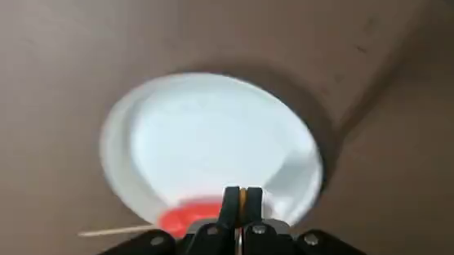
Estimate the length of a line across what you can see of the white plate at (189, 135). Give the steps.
Real size ≈ 18.0 cm
Opposite edges: (100, 147), (317, 149)
Size in pixels = √((317 - 100)² + (149 - 147)²) = 217 px
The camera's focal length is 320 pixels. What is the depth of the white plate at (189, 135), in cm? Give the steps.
Depth = focal length × real size / size in pixels = 320 × 18.0 / 217 = 26.5 cm
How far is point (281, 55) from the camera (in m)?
0.238
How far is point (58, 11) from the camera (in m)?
0.234
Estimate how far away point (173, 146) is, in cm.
28.0
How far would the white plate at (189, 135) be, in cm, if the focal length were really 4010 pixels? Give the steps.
Depth = focal length × real size / size in pixels = 4010 × 18.0 / 217 = 332.6 cm
